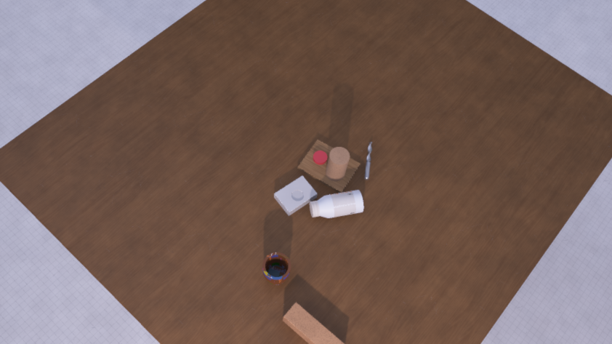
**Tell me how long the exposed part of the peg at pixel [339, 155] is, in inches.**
Approximately 2.7 inches.

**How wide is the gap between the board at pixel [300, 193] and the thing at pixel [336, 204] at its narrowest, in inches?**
Approximately 0.3 inches.

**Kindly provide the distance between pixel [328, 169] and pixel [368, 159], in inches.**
Approximately 4.0 inches.

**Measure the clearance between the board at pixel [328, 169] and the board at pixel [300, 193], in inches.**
Approximately 0.6 inches.

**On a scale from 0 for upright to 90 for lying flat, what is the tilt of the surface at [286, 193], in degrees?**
Approximately 90 deg.

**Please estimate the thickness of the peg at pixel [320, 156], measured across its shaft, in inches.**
Approximately 1.1 inches.

